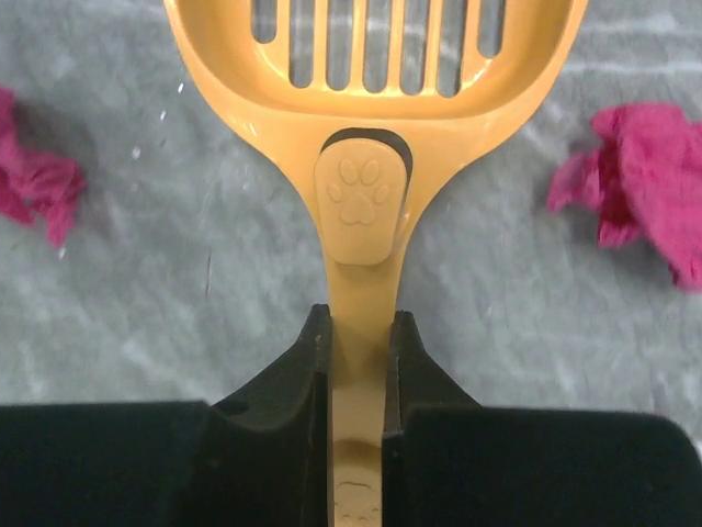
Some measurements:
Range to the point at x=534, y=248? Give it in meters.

~0.156 meters.

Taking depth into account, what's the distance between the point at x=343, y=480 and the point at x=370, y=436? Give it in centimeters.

~1.5 centimeters.

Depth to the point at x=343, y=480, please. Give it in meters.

~0.135 meters.

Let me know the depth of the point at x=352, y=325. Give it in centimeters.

~12.8 centimeters.

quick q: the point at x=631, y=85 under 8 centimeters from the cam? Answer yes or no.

No.

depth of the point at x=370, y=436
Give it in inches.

~5.3 inches.

